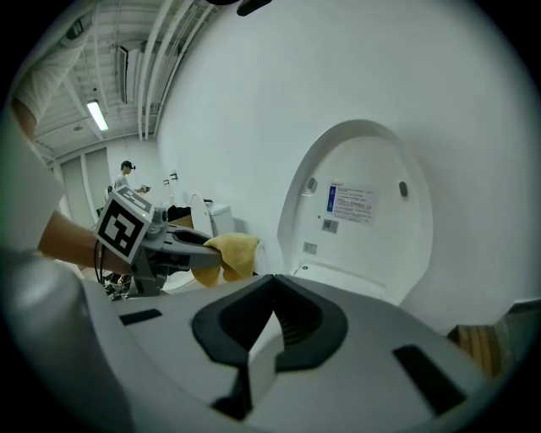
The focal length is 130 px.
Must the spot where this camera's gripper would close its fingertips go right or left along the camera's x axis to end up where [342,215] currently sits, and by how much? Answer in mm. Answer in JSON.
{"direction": "right", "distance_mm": 211}

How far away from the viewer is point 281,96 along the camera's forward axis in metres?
0.413

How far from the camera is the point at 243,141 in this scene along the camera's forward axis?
62.3cm

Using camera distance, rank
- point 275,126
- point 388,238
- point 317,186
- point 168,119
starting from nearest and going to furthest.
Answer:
1. point 388,238
2. point 317,186
3. point 275,126
4. point 168,119

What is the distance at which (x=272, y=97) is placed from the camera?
0.437 meters

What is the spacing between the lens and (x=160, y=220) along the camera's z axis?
6.43 inches

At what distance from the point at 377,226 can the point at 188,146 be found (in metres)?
1.601

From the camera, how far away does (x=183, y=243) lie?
0.548 feet

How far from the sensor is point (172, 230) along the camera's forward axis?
18.7 cm

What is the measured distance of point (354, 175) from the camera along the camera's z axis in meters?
0.319

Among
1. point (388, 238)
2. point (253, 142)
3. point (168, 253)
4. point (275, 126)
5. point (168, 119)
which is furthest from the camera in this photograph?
point (168, 119)

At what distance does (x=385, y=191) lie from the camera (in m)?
0.269

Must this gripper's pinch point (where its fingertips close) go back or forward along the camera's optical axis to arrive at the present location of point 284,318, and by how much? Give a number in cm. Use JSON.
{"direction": "back", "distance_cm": 2.1}

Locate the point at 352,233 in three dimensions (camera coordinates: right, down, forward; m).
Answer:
(0.229, 0.059, 0.339)

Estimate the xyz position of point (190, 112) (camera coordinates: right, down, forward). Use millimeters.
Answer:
(-812, -991, 920)

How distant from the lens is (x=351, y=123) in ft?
0.891

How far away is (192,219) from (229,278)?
3.021 ft

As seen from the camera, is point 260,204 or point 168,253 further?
point 260,204

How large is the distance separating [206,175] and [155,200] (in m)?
2.827

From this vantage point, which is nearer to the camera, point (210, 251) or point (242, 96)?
point (210, 251)

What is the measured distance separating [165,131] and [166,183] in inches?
47.14

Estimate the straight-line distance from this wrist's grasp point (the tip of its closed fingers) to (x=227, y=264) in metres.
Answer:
0.112

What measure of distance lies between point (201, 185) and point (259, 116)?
2.927ft

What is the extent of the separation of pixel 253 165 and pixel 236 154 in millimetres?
158

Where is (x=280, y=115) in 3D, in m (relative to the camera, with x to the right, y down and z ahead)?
(0.026, -0.404, 0.451)

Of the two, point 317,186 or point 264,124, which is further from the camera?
point 264,124

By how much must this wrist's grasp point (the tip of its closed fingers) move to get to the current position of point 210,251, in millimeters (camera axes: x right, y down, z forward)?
(-93, 7, 78)
